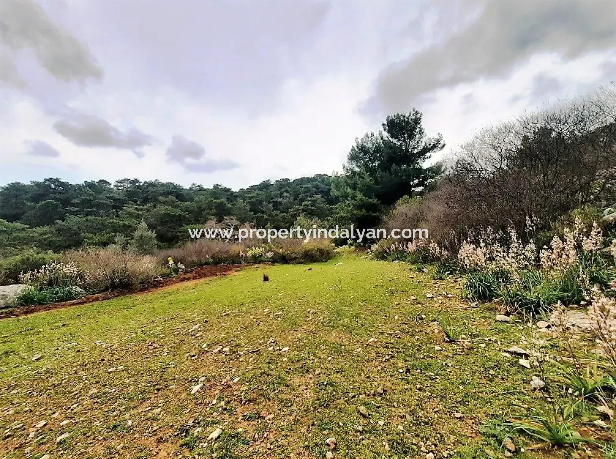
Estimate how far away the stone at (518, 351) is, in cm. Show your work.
Endpoints: (506, 349), (529, 355)
Real span ≈ 15.8 cm
Apparent span = √((529 - 506)² + (355 - 349)²) = 24 px
Focal length ≈ 240 px
Depth = focal length × real span / apparent span = 240 × 15.8 / 24 = 158.0 cm
